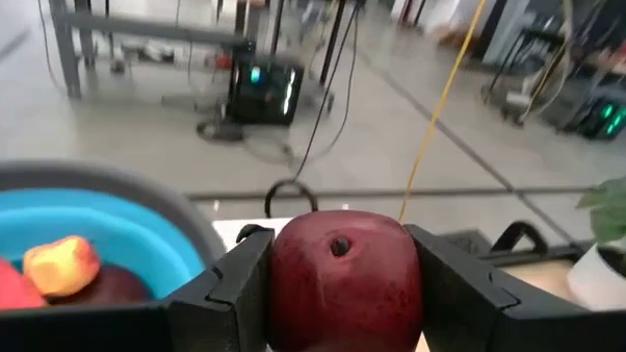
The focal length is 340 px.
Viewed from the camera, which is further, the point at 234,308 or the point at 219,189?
the point at 219,189

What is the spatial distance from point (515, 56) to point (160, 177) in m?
4.664

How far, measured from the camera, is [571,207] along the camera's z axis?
2.598 meters

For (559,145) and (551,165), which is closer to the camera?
(551,165)

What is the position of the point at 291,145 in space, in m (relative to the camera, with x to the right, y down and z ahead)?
(-0.155, -0.219, 2.427)

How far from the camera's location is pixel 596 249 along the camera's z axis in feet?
1.646

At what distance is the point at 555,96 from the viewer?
4.084 meters

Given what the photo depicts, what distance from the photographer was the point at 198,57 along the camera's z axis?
256.7 cm

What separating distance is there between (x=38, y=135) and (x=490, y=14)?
5803 millimetres

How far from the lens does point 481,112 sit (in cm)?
399.0

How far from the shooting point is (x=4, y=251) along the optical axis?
0.626 ft

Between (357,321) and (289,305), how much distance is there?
1.6 centimetres

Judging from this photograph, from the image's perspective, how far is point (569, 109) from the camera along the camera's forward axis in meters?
3.996

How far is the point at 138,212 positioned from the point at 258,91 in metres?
2.283

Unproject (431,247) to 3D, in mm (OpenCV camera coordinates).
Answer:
(30, 18, 87)

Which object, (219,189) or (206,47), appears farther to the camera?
(206,47)

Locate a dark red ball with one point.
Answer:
(337, 281)

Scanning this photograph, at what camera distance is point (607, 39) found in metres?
3.746
